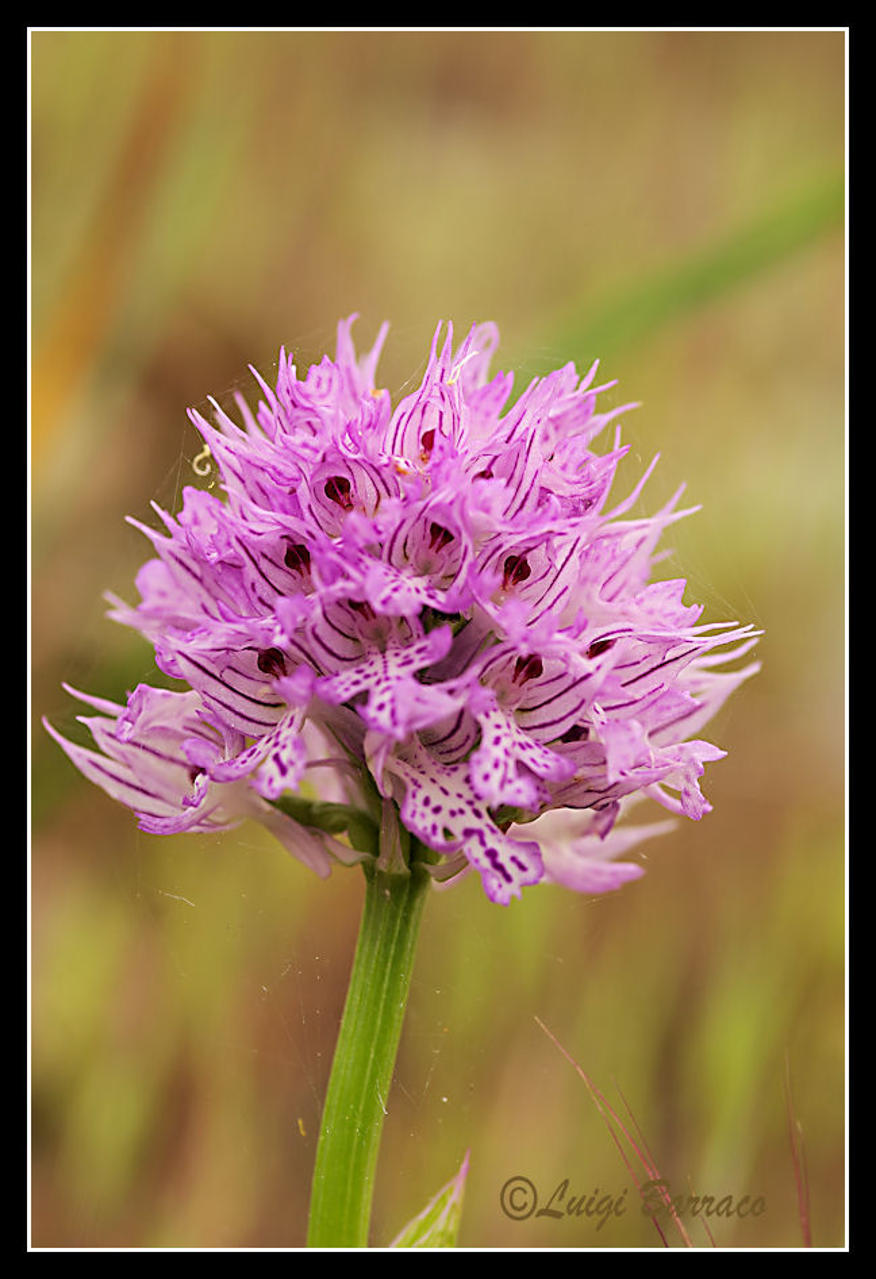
the blurred green grass blade at (707, 272), width
Use m.
0.004 m.

